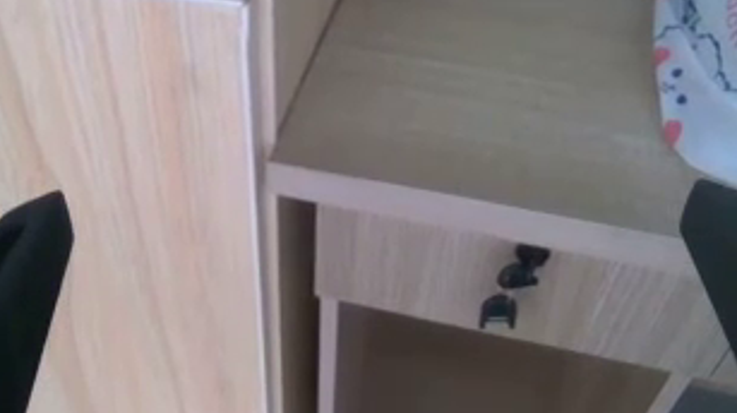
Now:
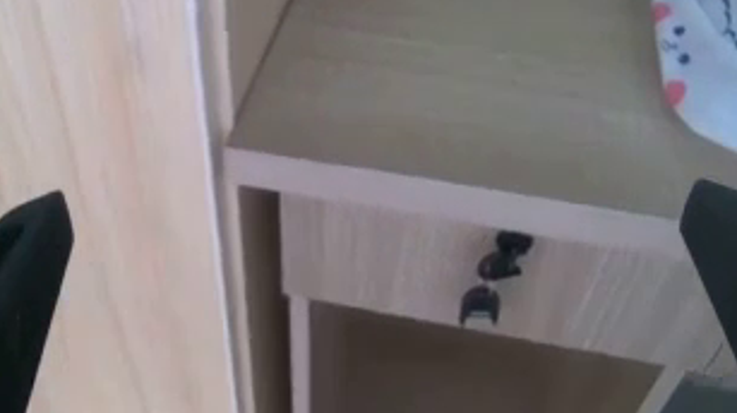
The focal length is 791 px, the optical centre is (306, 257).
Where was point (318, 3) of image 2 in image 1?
[354, 26]
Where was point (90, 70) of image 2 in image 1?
[148, 90]
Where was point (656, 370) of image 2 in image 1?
[663, 376]
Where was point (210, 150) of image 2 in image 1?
[254, 164]
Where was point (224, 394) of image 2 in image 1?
[255, 388]
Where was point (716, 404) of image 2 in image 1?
[721, 409]
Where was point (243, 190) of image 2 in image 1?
[282, 201]
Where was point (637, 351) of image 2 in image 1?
[645, 358]
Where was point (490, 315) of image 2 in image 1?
[508, 321]
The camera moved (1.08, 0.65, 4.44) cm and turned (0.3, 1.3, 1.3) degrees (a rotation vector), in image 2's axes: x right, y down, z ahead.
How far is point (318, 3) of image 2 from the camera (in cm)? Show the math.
Match in image 1: (354, 26)
Lens distortion: small
Corrected for the turn = (354, 26) rotated by (-0.3, -1.3, -1.3) degrees = (331, 30)
Disparity in y = 30 − 3 = 27 px
Pixels from centre = 30 − 257 = -227 px
Depth = (focal length × move down − pixels from centre × move ahead) ÷ disparity = (791 × 0.65 − (-227) × 4.44) ÷ 27 = (514.15 − (-1007.88)) ÷ 27 = 1522.03 ÷ 27 = 56.4 cm
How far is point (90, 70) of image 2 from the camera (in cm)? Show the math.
Match in image 1: (148, 90)
Lens distortion: small
Corrected for the turn = (148, 90) rotated by (-0.3, -1.3, -1.3) degrees = (126, 97)
Disparity in x = 126 − 90 = 36 px
Pixels from centre = 126 − 306 = -180 px
Depth = (focal length × move right − pixels from centre × move ahead) ÷ disparity = (791 × 1.08 − (-180) × 4.44) ÷ 36 = (854.28 − (-799.2)) ÷ 36 = 1653.48 ÷ 36 = 45.9 cm
